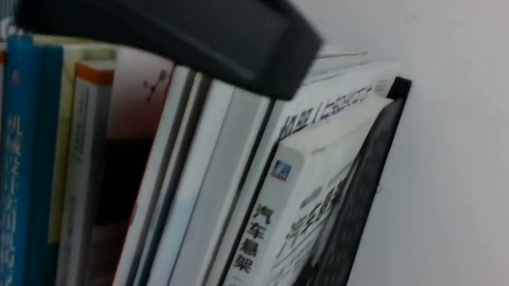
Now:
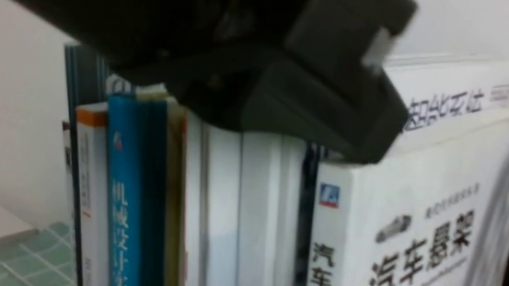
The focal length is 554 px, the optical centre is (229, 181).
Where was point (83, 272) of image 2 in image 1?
out of view
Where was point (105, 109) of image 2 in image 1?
[4, 49]
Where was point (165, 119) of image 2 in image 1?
[61, 62]
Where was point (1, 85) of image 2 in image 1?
out of view
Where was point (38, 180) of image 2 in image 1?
out of view
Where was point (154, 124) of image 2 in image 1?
[50, 67]
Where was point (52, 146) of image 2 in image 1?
out of view
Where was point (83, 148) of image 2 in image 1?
out of view
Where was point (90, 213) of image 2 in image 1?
out of view
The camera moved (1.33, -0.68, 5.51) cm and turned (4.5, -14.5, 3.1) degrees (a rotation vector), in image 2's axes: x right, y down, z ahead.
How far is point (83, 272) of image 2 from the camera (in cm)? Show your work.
Match in image 1: out of view, so can't triangulate
Estimated depth ≈ 27.3 cm
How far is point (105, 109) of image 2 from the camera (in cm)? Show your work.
Match in image 1: (4, 49)
Lens distortion: small
Without the rotation = (4, 49) rotated by (-4.5, 14.5, -3.1) degrees = (152, 109)
Parallax in x = 152 − 105 = 47 px
Pixels from centre = 152 − 229 = -77 px
Depth = (focal length × move right − pixels from centre × move ahead) ÷ parallax = (554 × 1.33 − (-77) × 5.51) ÷ 47 = (736.82 − (-424.27)) ÷ 47 = 1161.09 ÷ 47 = 24.7 cm
